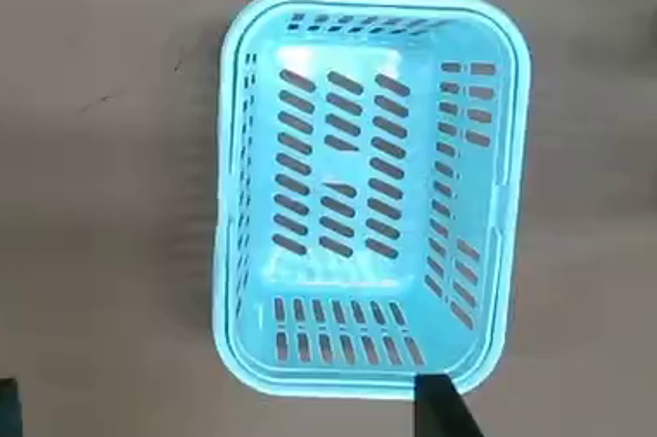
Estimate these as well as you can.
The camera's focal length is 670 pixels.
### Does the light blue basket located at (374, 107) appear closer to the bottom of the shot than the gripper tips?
no

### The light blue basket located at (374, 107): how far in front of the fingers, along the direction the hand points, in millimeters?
434

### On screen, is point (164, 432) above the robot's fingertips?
no

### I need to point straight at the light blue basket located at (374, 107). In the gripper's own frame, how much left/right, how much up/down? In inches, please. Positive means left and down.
[-4.2, -1.5]

